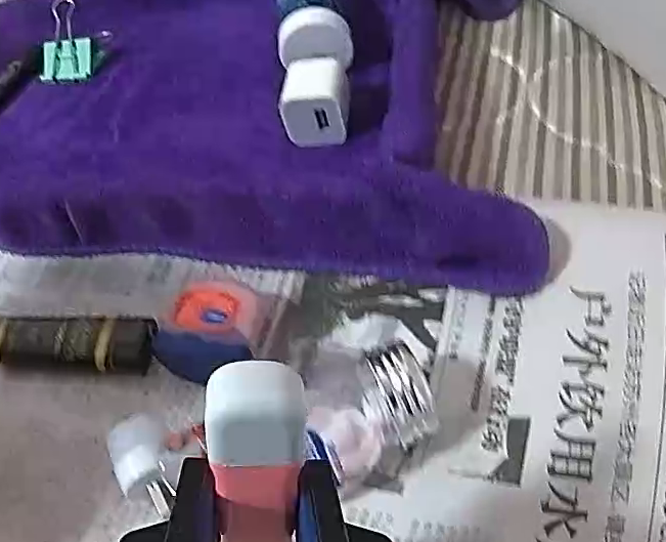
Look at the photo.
Q: What is the depth value of the spot at pixel (175, 192), in mm? Roughly is fine. Format: JSON
A: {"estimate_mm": 229}
Q: Going by depth from the camera, is the spot at pixel (418, 441) the nearer one relative to the spot at pixel (83, 401)? Format: JSON
A: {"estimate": true}
Q: Which one is closer up, the spot at pixel (154, 385) or the spot at pixel (386, 86)? Format: JSON
A: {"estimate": "spot at pixel (154, 385)"}
